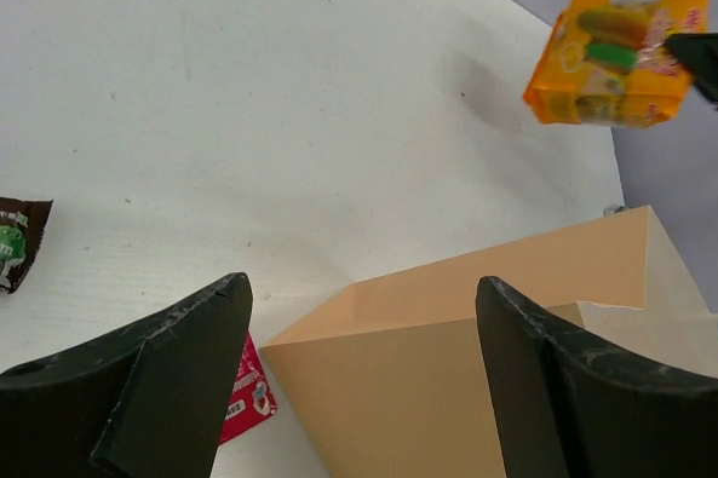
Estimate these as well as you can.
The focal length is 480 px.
Would the hand remain short of the yellow packet at <607, 70> following a 20 cm forward move along its axis?
Answer:
yes
How far is it from the fingertips to the red packet at <251, 405>?
Answer:
Estimated at 25.1 cm.
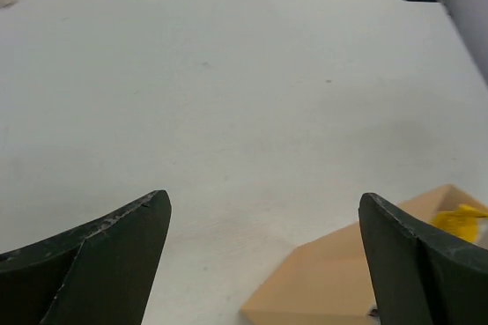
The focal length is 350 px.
Would the hand remain short of the yellow packet at <459, 223> following a 1 cm forward move along its axis?
Answer:
yes
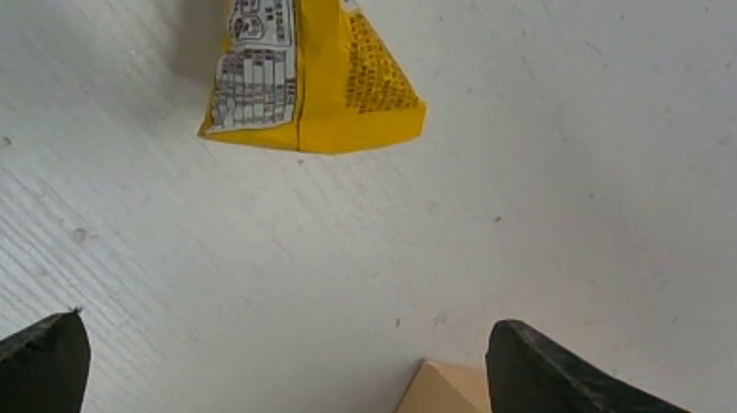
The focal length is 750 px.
Would the hand remain short of the yellow pack at <309, 80> following a 3 cm forward move along its axis?
Answer:
yes
